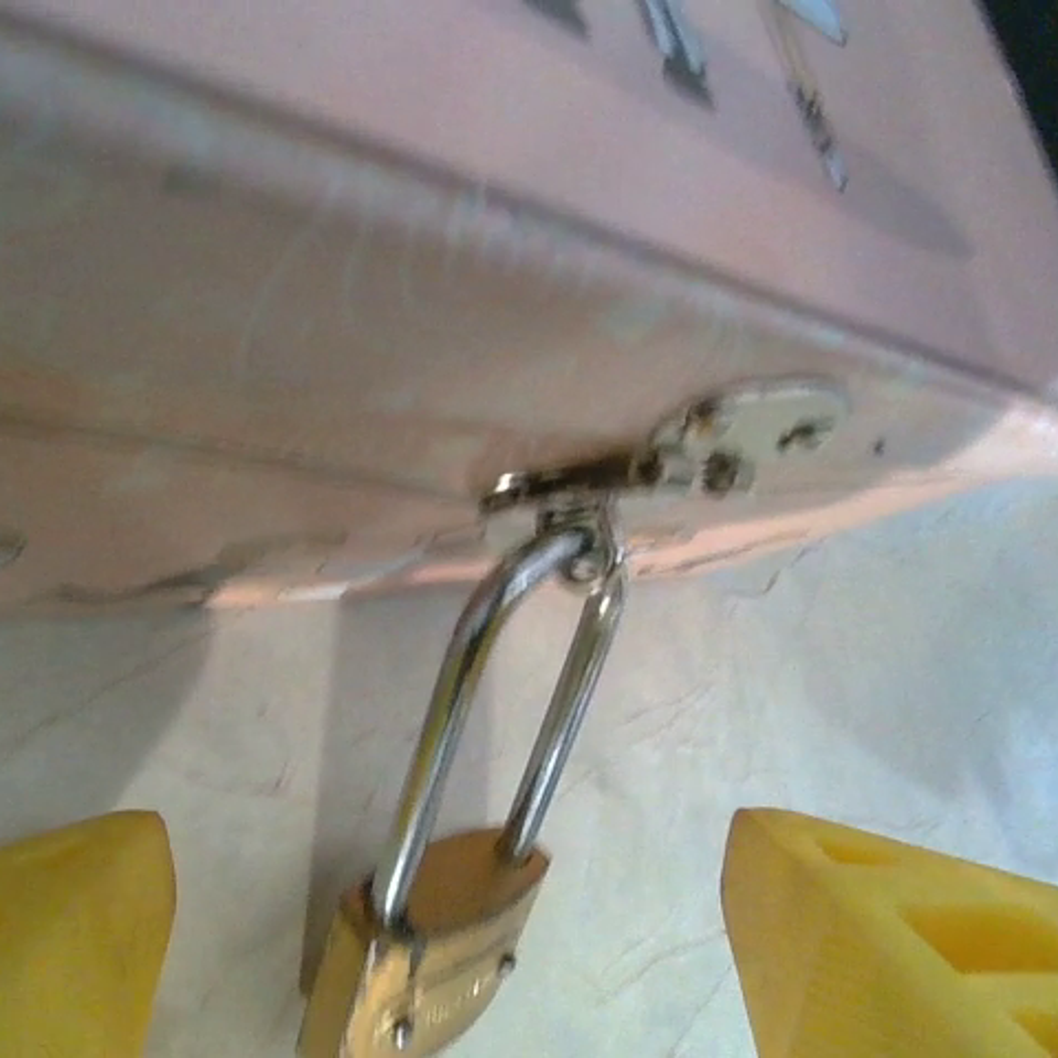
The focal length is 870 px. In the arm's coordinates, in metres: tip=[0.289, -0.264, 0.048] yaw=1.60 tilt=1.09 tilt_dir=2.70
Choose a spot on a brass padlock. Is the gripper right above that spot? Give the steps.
Brass padlock: pixel (428, 937)
Spot straight below the gripper: (294, 878)
Gap right in the image ≈ 0.000 m
Gap up in the image ≈ -0.007 m
Image right, in the arm's axes = (cos(yaw), sin(yaw)) = (cos(1.60), sin(1.60)) = (-0.029, 1.000)
Image up, in the arm's axes = (-sin(yaw), cos(yaw)) = (-1.000, -0.029)
Move = gap right × image right + gap up × image up = 0.000 × (-0.029, 1.000) + (-0.007) × (-1.000, -0.029) = (0.007, 0.000) m
Goal = tip + move = (0.289, -0.264) + (0.007, 0.000) = (0.296, -0.264) m
Distance to move = √(0.007² + 0.000²) = 0.007 m
Lined up (within 0.02 m)? 0.007 < 0.02, so yes
